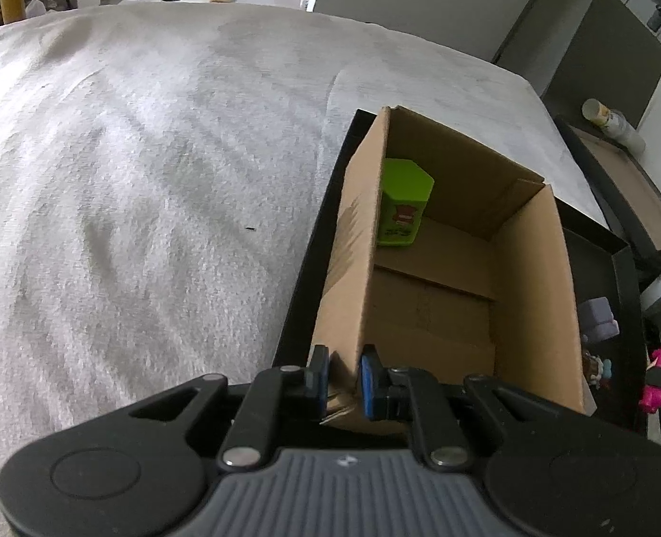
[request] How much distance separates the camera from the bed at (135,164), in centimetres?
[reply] 27.2 centimetres.
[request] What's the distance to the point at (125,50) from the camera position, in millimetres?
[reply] 371 millimetres.
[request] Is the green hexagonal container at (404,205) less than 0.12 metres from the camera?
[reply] No.
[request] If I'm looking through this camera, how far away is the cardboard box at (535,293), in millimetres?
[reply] 224 millimetres.
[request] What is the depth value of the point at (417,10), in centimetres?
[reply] 122.2 centimetres.
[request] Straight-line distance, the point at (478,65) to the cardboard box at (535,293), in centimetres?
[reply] 53.5 centimetres.
